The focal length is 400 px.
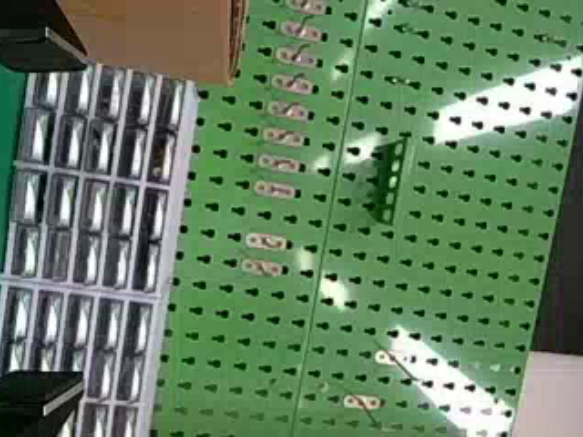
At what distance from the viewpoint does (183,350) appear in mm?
728

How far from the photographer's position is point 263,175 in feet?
2.398

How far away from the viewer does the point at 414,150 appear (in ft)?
2.383

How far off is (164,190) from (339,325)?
0.426m

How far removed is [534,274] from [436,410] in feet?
1.153

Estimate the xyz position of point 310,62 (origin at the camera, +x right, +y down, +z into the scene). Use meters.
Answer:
(0.035, -0.293, 0.743)

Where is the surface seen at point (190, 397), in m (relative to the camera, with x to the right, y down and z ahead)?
(-0.192, 0.341, 0.735)

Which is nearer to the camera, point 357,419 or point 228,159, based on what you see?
point 228,159

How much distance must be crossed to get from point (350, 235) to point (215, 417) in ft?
1.429

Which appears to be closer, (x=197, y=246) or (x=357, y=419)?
(x=197, y=246)

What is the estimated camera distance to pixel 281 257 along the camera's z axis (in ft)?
2.439

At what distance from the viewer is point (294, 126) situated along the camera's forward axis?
74.1 cm

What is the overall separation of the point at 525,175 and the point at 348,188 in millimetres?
377

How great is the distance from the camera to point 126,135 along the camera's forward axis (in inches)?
21.43

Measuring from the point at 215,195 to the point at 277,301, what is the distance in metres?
0.231

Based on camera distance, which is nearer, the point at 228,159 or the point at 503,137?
the point at 228,159

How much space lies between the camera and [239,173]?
2.372 ft

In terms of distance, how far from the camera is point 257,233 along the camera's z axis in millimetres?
733

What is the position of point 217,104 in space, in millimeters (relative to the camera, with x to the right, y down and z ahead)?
(-135, -207, 714)

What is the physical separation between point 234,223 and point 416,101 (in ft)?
1.401

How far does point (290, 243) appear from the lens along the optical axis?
29.41 inches
